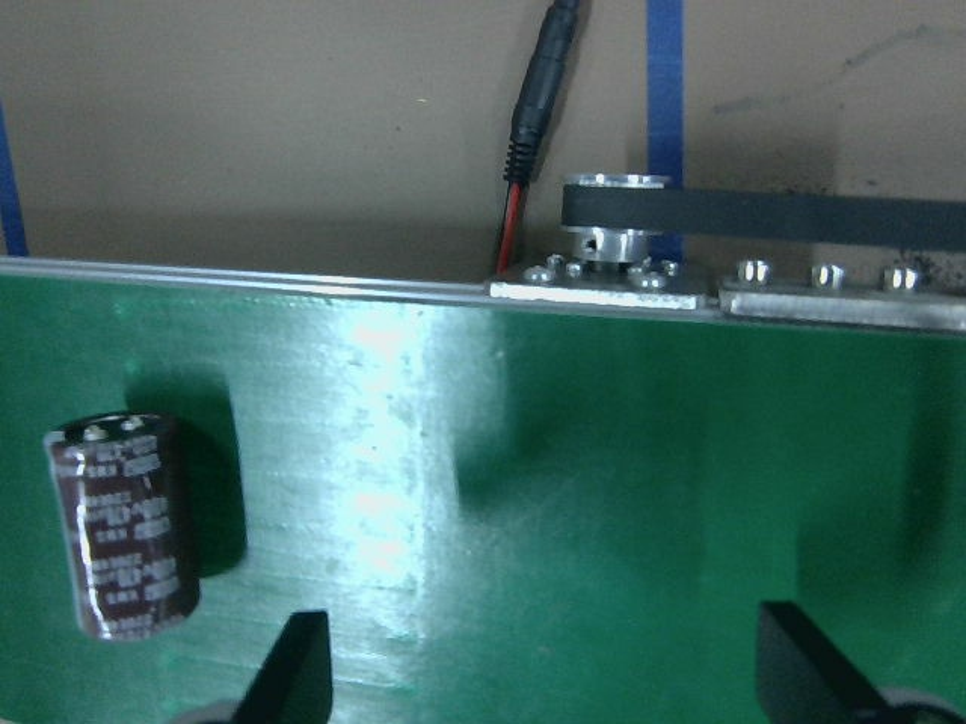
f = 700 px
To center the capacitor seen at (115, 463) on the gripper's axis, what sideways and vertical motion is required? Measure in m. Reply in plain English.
The move is 0.102m left and 0.033m up.

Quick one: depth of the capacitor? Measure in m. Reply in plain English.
Roughly 0.169m.

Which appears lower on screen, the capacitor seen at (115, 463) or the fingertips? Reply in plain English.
The fingertips are lower in the picture.

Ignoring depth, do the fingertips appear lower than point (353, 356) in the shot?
Yes.

